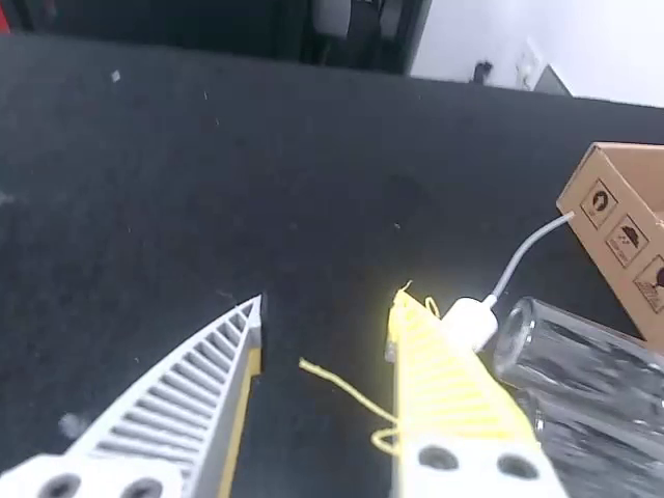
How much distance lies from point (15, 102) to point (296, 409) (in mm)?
287

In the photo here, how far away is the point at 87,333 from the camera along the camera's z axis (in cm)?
21.1

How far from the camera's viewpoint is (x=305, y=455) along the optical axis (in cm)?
19.0

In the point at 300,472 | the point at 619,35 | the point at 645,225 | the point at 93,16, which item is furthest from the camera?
the point at 619,35

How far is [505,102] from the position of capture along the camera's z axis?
0.420 metres

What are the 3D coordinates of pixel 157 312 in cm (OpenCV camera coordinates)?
(-7.7, 3.3, 22.3)

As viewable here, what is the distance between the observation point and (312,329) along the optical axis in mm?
230

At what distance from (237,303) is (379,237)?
0.315 ft

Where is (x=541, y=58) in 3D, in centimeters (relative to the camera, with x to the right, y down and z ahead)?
(65.7, -54.4, 140.4)

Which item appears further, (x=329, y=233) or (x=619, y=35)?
(x=619, y=35)

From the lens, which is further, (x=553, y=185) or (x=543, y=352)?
(x=553, y=185)

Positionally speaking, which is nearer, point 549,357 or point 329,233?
point 549,357

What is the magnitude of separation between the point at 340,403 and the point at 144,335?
0.093 meters

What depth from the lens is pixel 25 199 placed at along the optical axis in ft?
0.849

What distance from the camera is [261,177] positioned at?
0.301m

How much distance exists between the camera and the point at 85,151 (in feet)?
0.963

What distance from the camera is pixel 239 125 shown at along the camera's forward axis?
33.7cm

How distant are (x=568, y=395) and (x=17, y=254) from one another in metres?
0.260

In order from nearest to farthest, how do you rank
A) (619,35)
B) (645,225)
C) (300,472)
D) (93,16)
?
(300,472) → (645,225) → (93,16) → (619,35)

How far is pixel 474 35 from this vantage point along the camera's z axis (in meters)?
1.655

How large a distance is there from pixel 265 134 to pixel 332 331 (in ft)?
0.542

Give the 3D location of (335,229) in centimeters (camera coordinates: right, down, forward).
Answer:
(1.0, -0.7, 28.0)

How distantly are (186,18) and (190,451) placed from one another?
720 mm
